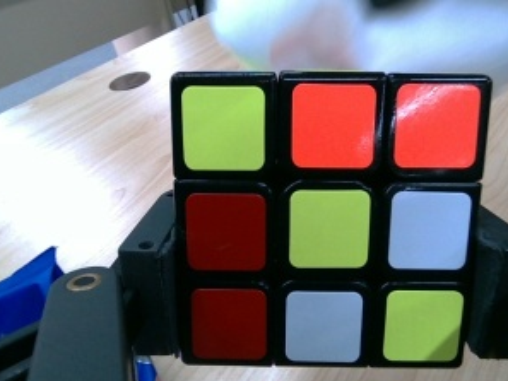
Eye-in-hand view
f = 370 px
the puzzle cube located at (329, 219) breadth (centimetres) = 6.3
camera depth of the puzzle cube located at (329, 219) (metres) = 0.078
